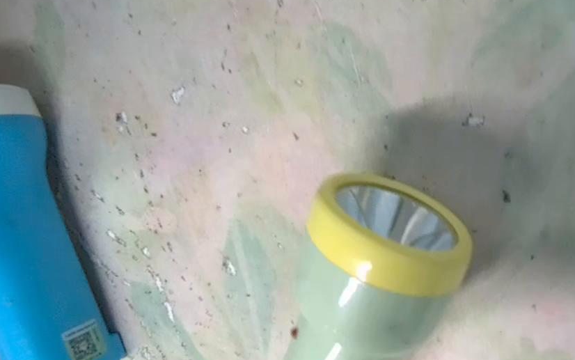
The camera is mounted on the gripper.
Can you tell me which is farther away, the spot at pixel (124, 24) or the spot at pixel (513, 185)?
Answer:
The spot at pixel (124, 24)
How far is the spot at pixel (186, 217) from where the picture was taken?
Answer:
About 21.2 centimeters
What depth would a depth sensor at the camera report for the spot at pixel (384, 42)?
Answer:
About 15.2 centimeters
The spot at pixel (200, 286) — depth?
Answer:
About 21.2 centimeters
dist the spot at pixel (124, 24) to the spot at pixel (200, 286)?
Answer:
About 10.0 centimeters
Tell me the distance between the spot at pixel (108, 16) and the spot at pixel (384, 42).
Answer:
About 11.9 centimeters
